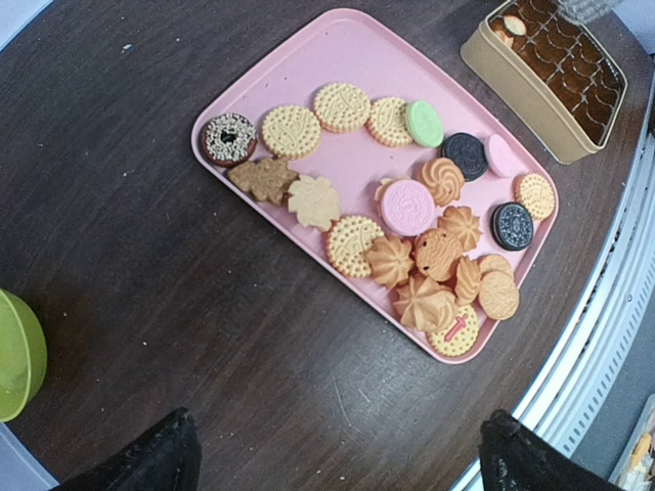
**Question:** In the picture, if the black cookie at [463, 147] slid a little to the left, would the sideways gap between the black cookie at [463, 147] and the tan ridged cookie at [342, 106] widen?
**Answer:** no

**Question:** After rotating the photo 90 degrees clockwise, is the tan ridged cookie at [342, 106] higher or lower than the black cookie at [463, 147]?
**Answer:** higher

